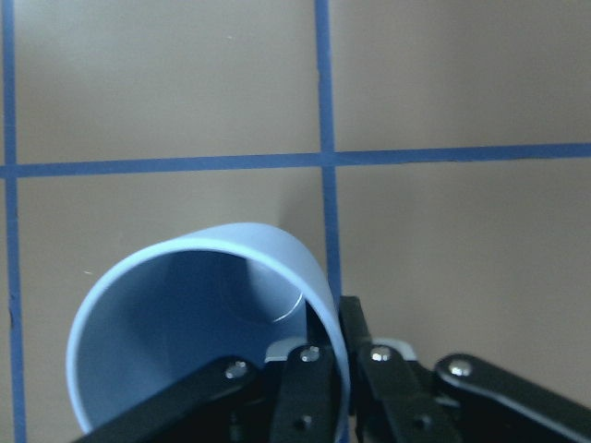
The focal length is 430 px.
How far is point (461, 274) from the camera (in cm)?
29.5
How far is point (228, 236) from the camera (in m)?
0.166
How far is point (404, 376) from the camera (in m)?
0.104
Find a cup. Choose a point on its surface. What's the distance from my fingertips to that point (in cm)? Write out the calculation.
Where the fingertips would meet: pixel (334, 324), depth ≈ 15.9 cm
Cup: pixel (212, 293), depth ≈ 23.5 cm
Forward = object depth - fingertip depth = 23.5 - 15.9 = 7.6 cm
Right of the fingertips ≈ -6.1 cm
Down from the fingertips ≈ 0.1 cm
Distance = √(forward² + right² + down²) = √(7.6² + (-6.1)² + 0.1²) = 9.7 cm
